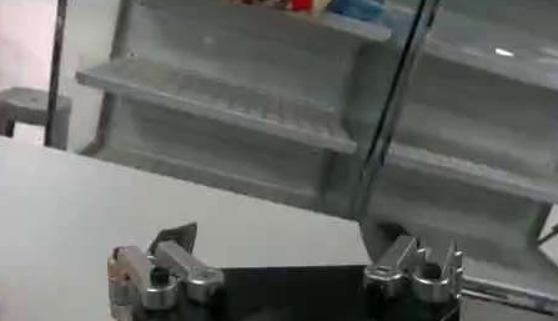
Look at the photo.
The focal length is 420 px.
(1) What distance is pixel [166, 85] from the camera at? Use metres.
Solution: 1.36
(2) whats closer to the camera pixel [503, 184] or pixel [54, 76]
Solution: pixel [54, 76]
(3) Find the depth of pixel [498, 109]. Use metres.
Solution: 1.50
(4) Could you estimate how far pixel [453, 6] is from the camera? Use metres.
Solution: 1.44
(5) What's the distance to pixel [489, 68] from the camera position? Use metres.
Solution: 1.27
(6) How far is pixel [135, 103] from where the picture was taken? Use metres.
Solution: 1.62
(7) Distance between pixel [498, 109] and pixel [453, 6] please
Use metres.
Solution: 0.40
